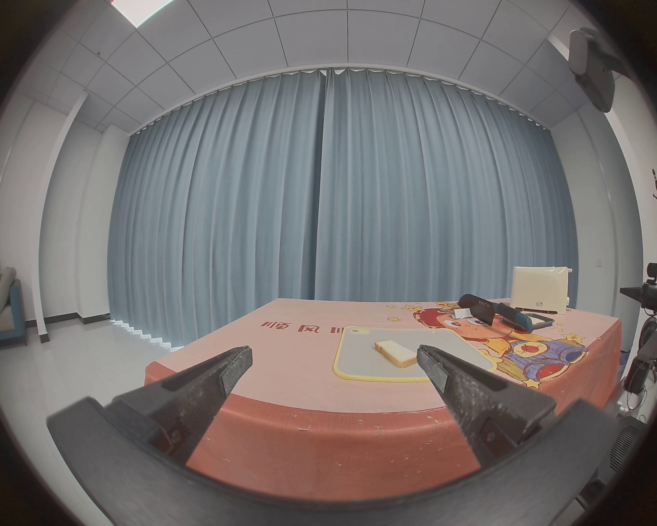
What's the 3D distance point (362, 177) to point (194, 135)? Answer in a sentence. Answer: Point (362, 177) and point (194, 135) are 179 centimeters apart.
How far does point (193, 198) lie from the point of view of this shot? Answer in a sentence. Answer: Point (193, 198) lies at roughly 131 centimeters from the camera.
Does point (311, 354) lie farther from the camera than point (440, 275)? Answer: No.
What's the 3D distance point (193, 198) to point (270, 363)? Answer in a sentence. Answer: The distance of point (193, 198) from point (270, 363) is about 173 centimeters.
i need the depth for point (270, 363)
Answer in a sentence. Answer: The picture puts point (270, 363) at a depth of 24 centimeters.
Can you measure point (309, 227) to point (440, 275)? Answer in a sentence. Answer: Between point (309, 227) and point (440, 275), the distance is 102 centimeters.
